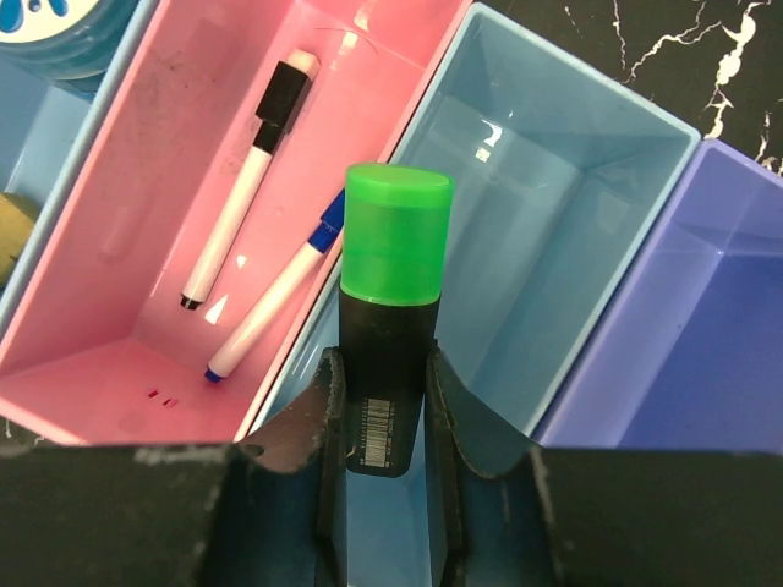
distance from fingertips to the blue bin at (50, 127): 17.1 cm.
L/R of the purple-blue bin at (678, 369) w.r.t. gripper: Right.
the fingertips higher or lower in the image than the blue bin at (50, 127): Lower.
